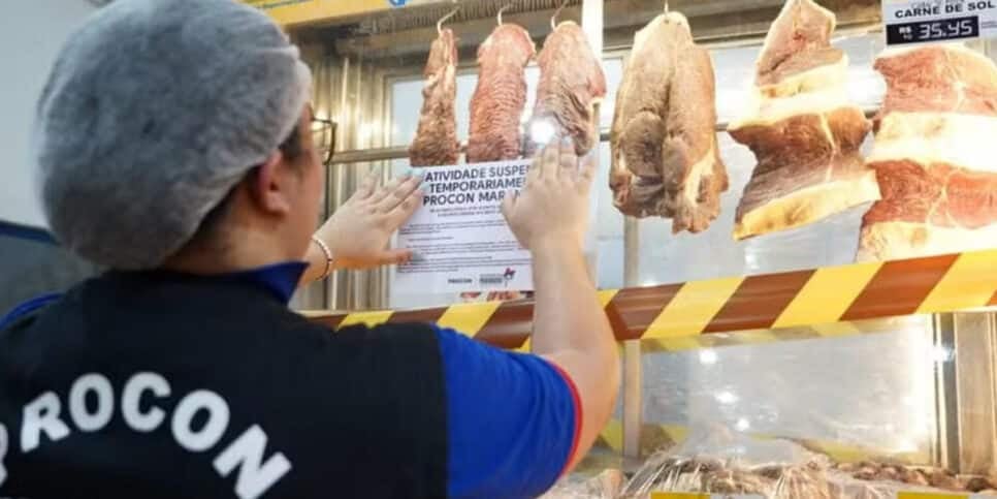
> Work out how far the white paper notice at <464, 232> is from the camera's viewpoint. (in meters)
2.26 metres
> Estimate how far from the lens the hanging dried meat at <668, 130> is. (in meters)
2.31 metres
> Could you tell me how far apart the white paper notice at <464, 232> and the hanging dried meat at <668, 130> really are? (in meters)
0.38 metres
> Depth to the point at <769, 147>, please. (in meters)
2.27 metres
